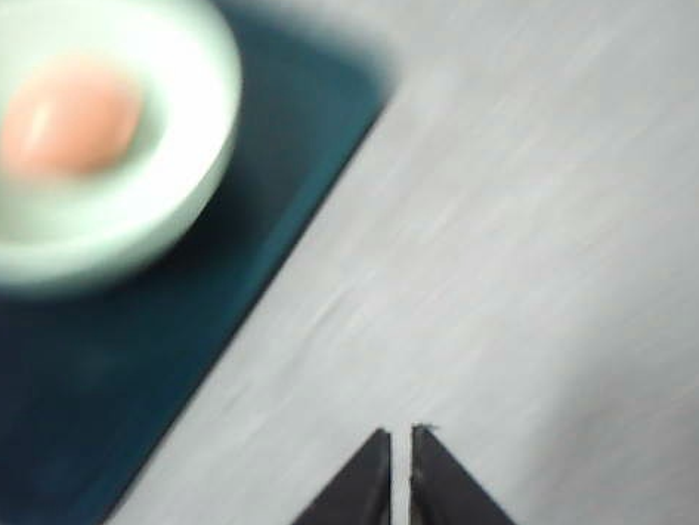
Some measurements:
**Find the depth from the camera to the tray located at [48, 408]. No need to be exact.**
about 28 centimeters

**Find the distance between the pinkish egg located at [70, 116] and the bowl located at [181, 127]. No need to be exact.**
about 5 centimeters

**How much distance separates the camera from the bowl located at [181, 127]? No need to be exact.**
about 31 centimeters

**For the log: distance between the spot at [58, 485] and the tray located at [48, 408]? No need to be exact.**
about 3 centimeters

